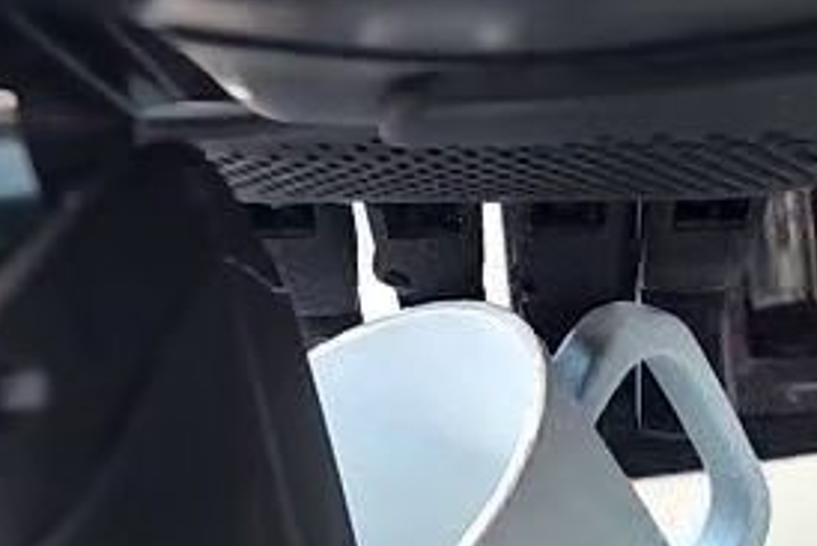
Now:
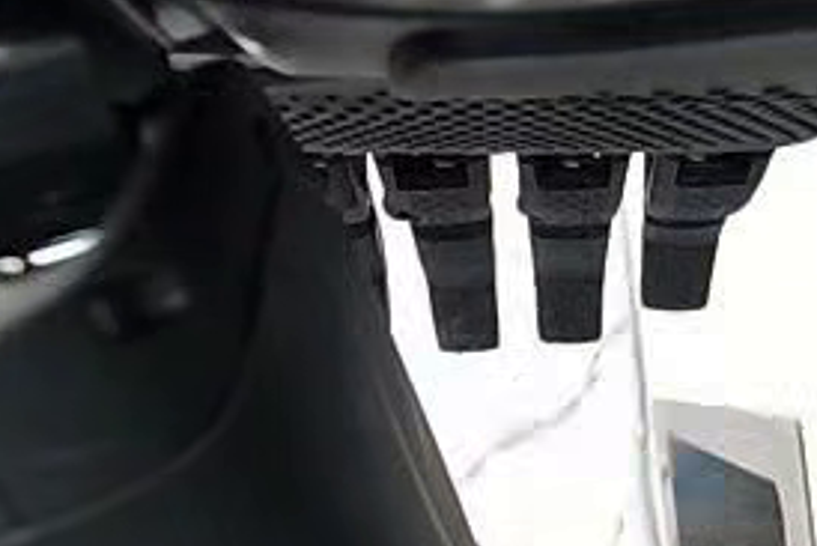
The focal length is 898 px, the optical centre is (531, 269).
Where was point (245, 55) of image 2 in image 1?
on the gripper
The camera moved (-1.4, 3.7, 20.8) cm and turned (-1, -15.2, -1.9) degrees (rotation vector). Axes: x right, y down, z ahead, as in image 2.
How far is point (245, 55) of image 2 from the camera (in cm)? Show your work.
In image 1: it moves with the camera, so can't triangulate
Depth by eye ≈ 6.1 cm
